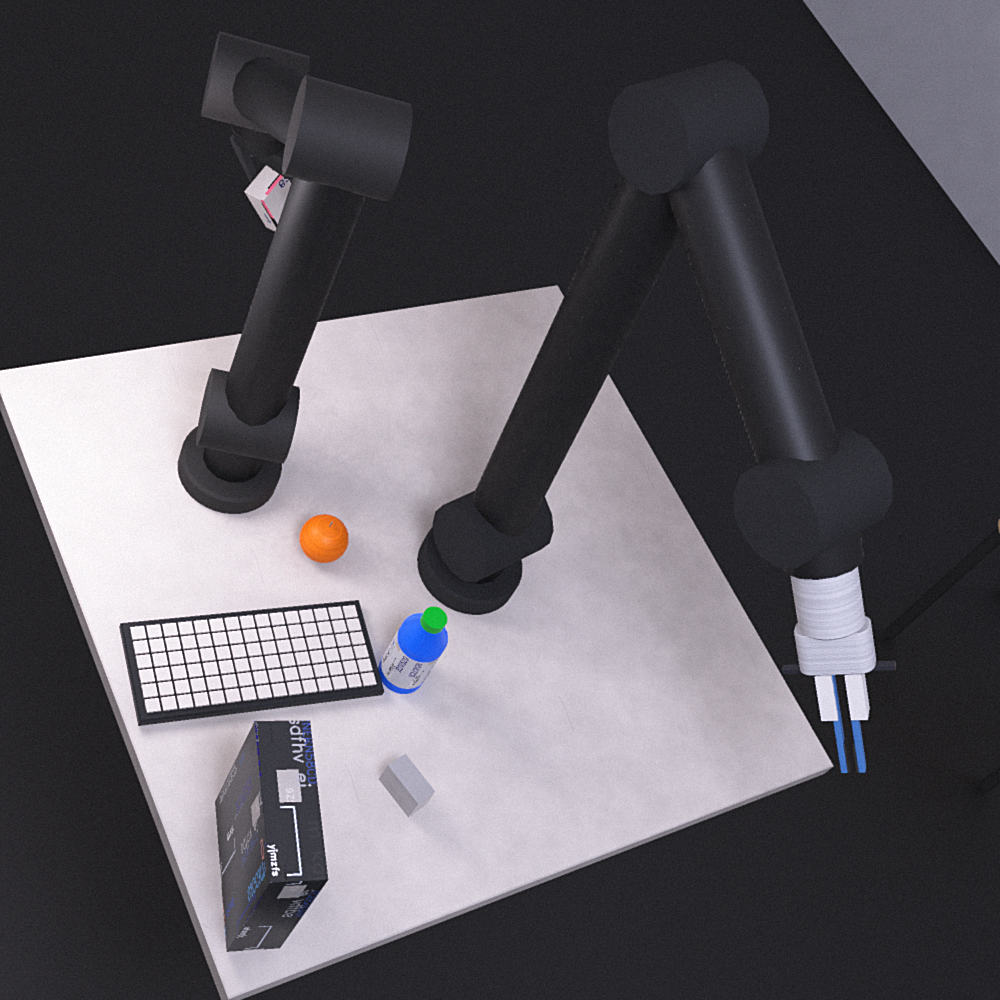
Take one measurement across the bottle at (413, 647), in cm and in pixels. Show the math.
True size ≈ 5.6 cm
Endpoints: (395, 636), (435, 661)
Size in the image = sqrt((435 - 395)^2 + (661 - 636)^2) = 47 px
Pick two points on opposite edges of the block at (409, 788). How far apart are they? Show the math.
True size ≈ 6.2 cm
Endpoints: (390, 764), (423, 806)
Size in the image = sqrt((423 - 390)^2 + (806 - 764)^2) = 53 px
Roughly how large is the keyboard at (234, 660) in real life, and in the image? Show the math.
True size ≈ 29.9 cm
Endpoints: (128, 674), (370, 644)
Size in the image = sqrt((370 - 128)^2 + (674 - 644)^2) = 244 px
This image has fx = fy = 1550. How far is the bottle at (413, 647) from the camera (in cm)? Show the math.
Distance from the camera = focal length * true size / size in the image = 1550 * 5.6 / 47 = 184.7 cm
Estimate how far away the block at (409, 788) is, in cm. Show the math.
Distance from the camera = focal length * true size / size in the image = 1550 * 6.2 / 53 = 181.3 cm
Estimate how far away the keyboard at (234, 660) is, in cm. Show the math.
Distance from the camera = focal length * true size / size in the image = 1550 * 29.9 / 244 = 189.9 cm
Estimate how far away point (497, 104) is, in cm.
396.5
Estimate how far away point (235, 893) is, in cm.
164.2
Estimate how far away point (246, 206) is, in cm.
347.1
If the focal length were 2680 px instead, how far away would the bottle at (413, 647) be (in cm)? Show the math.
Distance from the camera = focal length * true size / size in the image = 2680 * 5.6 / 47 = 319.3 cm
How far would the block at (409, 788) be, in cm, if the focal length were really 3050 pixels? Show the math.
Distance from the camera = focal length * true size / size in the image = 3050 * 6.2 / 53 = 356.8 cm
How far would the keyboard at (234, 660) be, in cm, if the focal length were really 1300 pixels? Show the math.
Distance from the camera = focal length * true size / size in the image = 1300 * 29.9 / 244 = 159.3 cm
